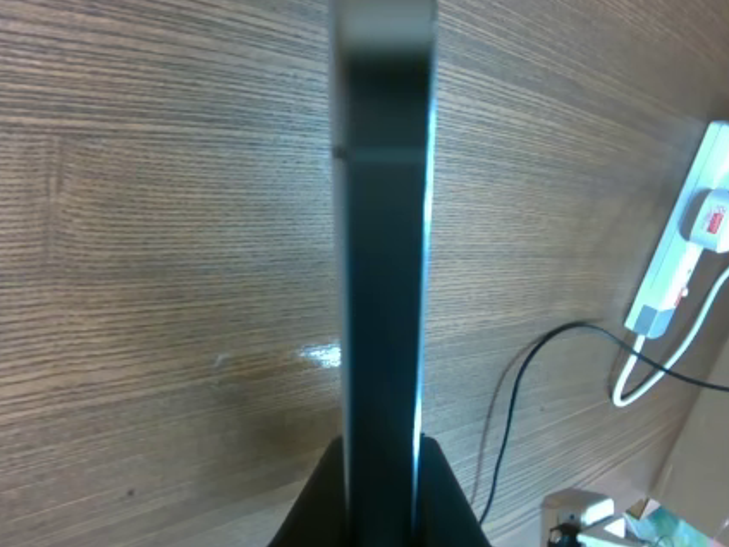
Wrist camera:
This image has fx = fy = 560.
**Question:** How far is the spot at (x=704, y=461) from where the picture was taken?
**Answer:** 85.8 cm.

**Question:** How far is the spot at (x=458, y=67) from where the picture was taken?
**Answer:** 26.5 cm.

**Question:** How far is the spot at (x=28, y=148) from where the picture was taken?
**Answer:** 17.1 cm.

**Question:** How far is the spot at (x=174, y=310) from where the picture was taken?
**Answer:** 22.3 cm.

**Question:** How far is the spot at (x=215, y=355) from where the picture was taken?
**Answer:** 24.4 cm.

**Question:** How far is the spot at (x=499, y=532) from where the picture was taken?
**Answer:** 54.7 cm.

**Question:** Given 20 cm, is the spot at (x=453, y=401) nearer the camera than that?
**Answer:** no

